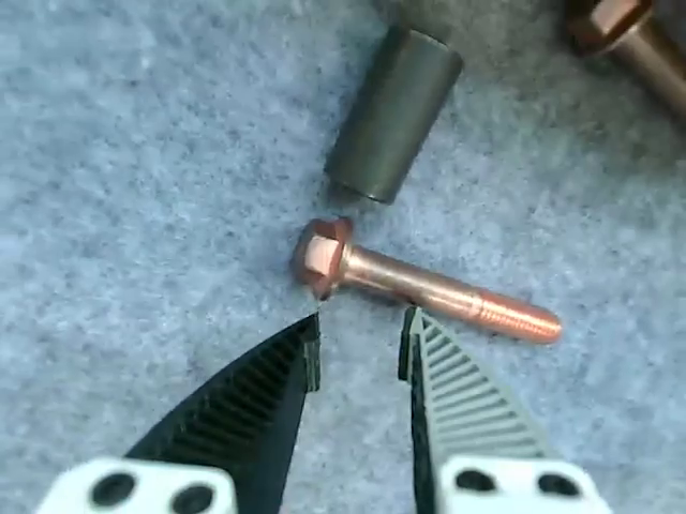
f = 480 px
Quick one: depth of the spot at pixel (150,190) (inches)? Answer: 4 inches
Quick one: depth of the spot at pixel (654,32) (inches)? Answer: 4 inches
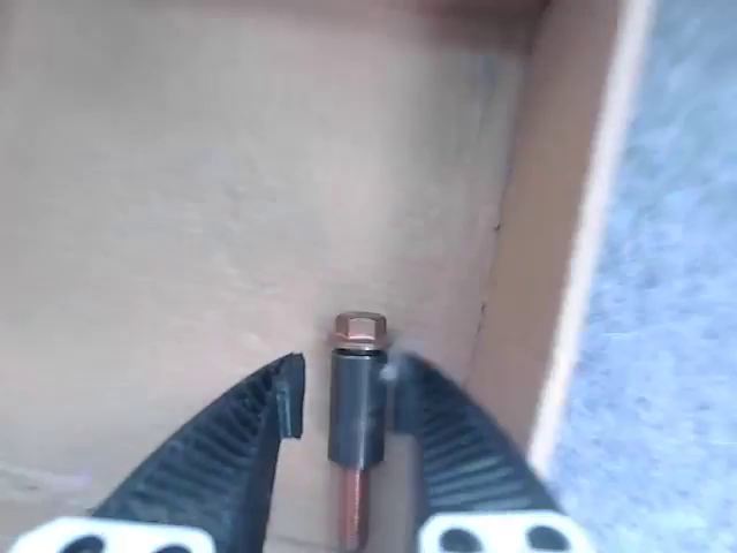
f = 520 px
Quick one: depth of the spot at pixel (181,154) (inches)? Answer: 7 inches
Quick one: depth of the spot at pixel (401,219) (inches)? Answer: 7 inches
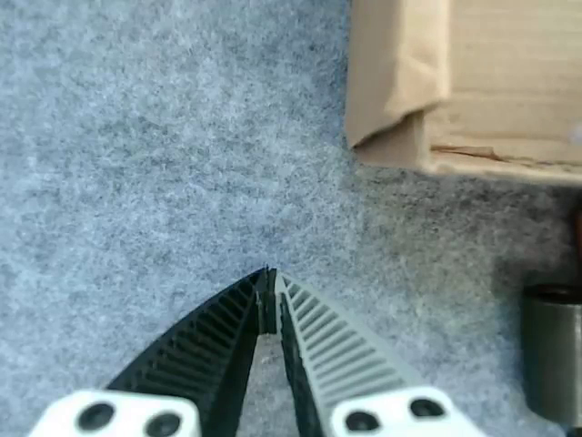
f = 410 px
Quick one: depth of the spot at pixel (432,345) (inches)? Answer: 5 inches
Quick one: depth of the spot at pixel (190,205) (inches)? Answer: 5 inches
